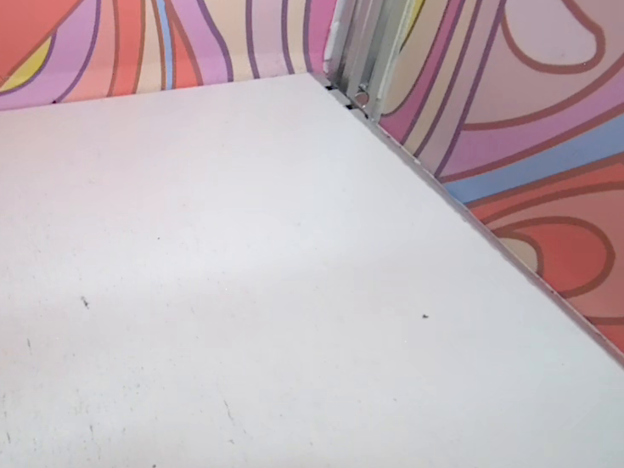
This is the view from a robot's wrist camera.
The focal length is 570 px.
Is the distance from the camera to the point at (3, 68) smaller than the distance from the camera to the point at (156, 301)?
Answer: No
Please tell me the depth of the point at (56, 306) as seen from the camera. [inches] Tell me briefly.
Answer: The camera is 9.2 inches from the point at (56, 306).
Not the pixel distance, the real one: how far is the point at (56, 306) from the point at (324, 66) in inches? Tell me briefly.
Answer: Approximately 13.0 inches.
What distance is the point at (427, 305) from the camera at in inches? Tell me briefly.
Answer: Roughly 11.4 inches from the viewpoint.
What's the distance to the point at (594, 389) from the camera position in inches? Tell me briefly.
Answer: Estimated at 10.7 inches.
Give the depth of the point at (324, 66) relative to the camera. [inches] Tell me briefly.
Answer: The point at (324, 66) sits about 19.8 inches away.
